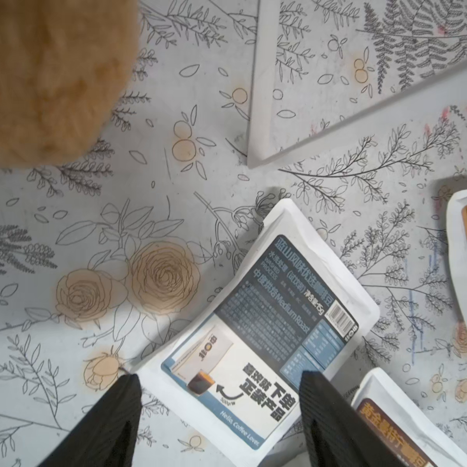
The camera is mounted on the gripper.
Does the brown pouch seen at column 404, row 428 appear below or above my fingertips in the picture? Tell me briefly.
In the picture, the brown pouch seen at column 404, row 428 is below the fingertips.
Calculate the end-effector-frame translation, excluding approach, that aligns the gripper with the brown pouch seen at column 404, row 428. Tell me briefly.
Correction is 4.2 inches to the right and 2.8 inches down.
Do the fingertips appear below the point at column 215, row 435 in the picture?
No.
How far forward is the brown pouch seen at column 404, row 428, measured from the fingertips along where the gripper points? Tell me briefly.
About 1.0 inches, forward only.
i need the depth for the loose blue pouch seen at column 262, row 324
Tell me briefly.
5.8 inches from the camera.
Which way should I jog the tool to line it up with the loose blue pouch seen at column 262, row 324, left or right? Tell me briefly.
The loose blue pouch seen at column 262, row 324? right.
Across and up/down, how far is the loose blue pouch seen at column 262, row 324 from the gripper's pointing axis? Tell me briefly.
Shift 1.0 inches to the right and 0.8 inches down.
